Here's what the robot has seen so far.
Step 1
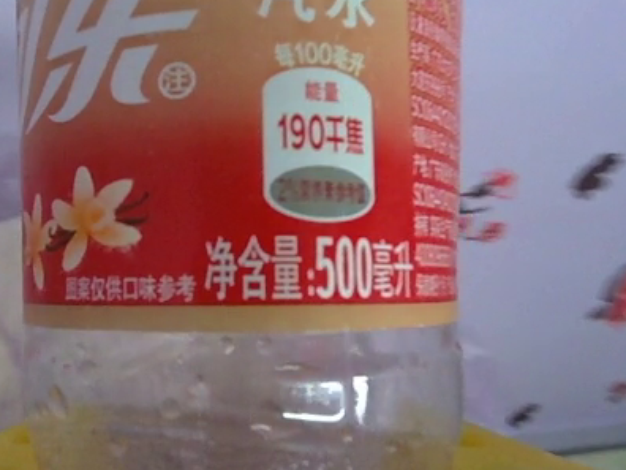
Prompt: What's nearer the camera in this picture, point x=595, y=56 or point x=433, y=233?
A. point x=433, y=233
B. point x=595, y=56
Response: A.

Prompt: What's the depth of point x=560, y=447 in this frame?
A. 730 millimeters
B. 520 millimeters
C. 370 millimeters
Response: A.

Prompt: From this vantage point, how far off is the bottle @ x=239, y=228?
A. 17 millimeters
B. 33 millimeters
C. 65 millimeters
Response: C.

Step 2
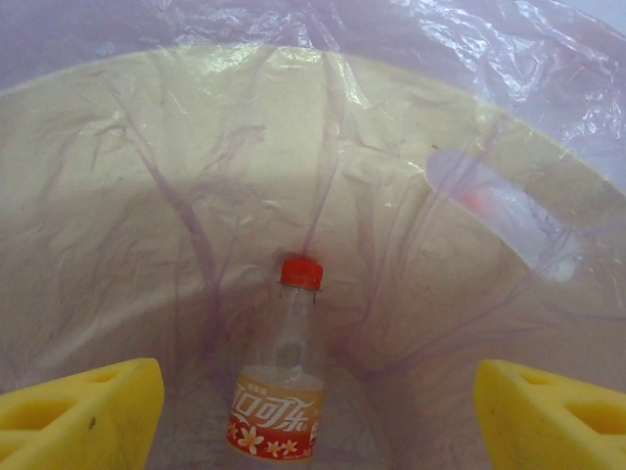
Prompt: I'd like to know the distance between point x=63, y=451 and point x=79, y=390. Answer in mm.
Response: 16 millimeters

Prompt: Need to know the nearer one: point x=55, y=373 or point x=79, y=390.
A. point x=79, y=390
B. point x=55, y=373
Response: A.

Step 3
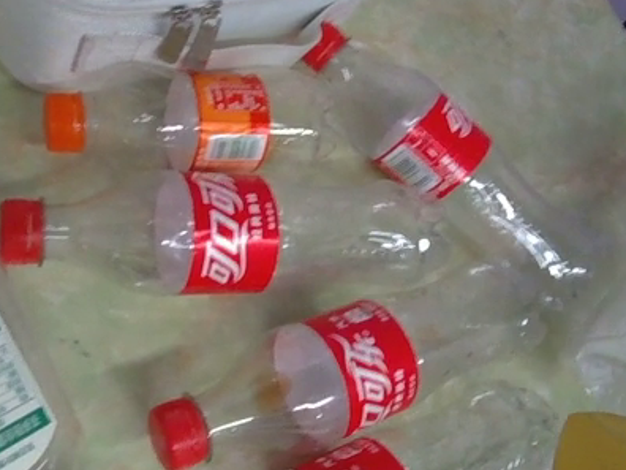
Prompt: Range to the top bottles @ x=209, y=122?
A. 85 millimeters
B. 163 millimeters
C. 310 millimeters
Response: C.

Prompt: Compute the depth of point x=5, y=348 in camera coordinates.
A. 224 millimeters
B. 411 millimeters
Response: A.

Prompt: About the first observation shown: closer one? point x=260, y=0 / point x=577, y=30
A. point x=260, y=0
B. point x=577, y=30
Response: A.

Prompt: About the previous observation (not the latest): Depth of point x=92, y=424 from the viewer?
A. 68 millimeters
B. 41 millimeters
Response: A.

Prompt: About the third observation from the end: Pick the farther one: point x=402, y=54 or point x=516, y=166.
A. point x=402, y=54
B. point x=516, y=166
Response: B.

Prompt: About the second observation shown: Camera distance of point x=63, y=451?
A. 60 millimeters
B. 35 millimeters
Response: A.

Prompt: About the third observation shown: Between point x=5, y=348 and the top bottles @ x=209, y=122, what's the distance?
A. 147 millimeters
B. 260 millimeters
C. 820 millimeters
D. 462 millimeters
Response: A.

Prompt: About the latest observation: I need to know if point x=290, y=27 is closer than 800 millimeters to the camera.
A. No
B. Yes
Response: B.

